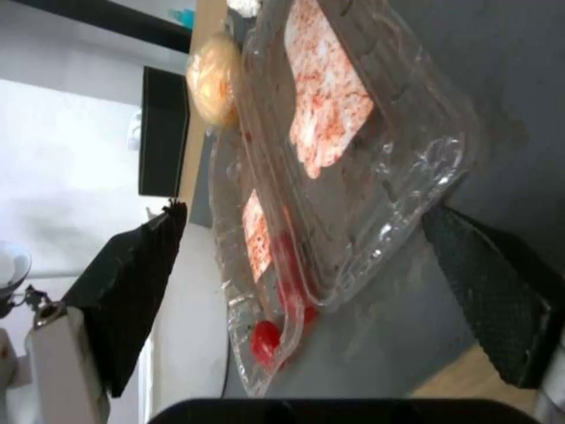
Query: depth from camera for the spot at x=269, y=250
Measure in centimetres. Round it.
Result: The spot at x=269, y=250 sits about 24cm away.
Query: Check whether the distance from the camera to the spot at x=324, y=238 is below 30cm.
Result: Yes
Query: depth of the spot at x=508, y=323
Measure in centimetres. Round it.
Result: 8cm from the camera.
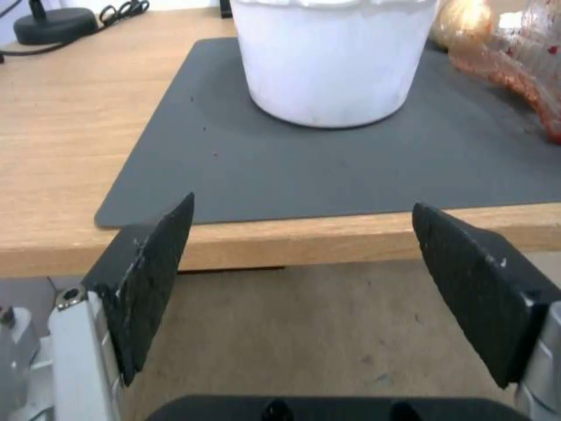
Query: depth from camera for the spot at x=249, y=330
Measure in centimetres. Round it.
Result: The spot at x=249, y=330 sits about 101cm away.
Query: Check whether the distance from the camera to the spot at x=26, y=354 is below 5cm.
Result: No
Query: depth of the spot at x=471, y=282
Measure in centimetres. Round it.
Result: 9cm from the camera.
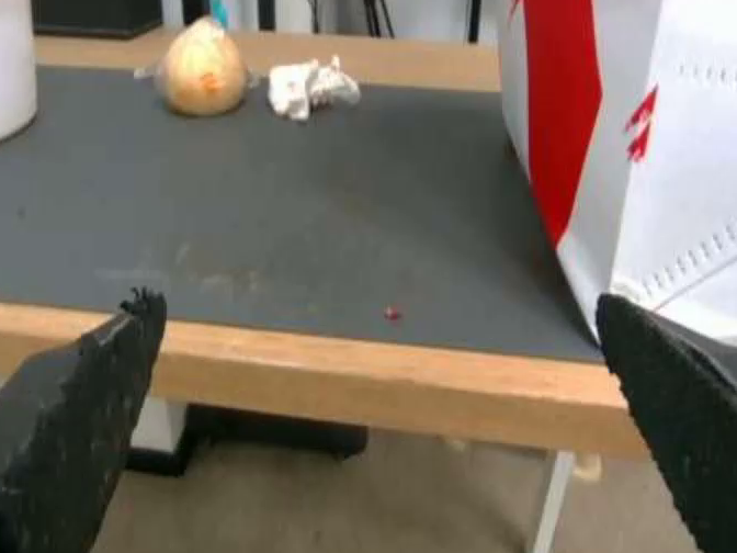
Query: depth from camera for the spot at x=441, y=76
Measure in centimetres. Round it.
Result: The spot at x=441, y=76 sits about 67cm away.
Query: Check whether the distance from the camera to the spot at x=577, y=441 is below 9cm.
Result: No
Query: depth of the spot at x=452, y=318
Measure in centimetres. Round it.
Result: 27cm from the camera.
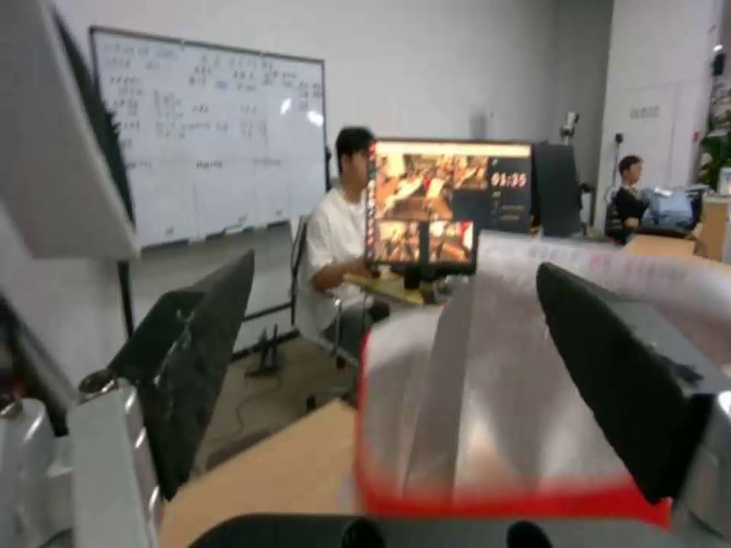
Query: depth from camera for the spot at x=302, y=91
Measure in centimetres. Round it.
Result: The spot at x=302, y=91 sits about 325cm away.
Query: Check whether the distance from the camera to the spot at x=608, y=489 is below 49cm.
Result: Yes
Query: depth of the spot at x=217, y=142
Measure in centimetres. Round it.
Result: 284cm from the camera.
